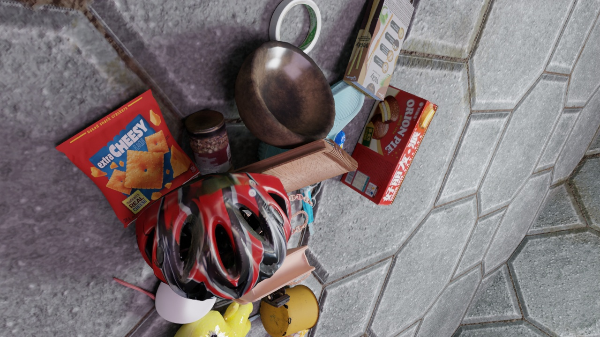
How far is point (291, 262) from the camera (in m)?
0.783
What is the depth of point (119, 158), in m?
0.551
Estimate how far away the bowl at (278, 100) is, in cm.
64.0
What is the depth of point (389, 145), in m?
0.888
